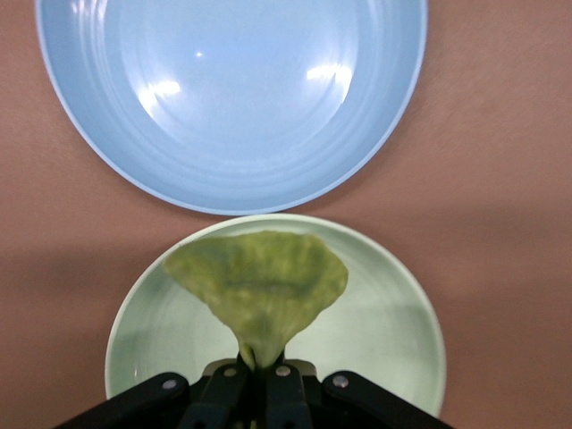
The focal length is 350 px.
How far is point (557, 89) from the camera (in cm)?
20.5
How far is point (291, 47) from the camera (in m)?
0.196
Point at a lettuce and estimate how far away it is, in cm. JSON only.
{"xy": [259, 286], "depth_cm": 14.7}
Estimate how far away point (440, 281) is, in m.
0.219
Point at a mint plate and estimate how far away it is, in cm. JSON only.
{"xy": [385, 331], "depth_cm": 21.5}
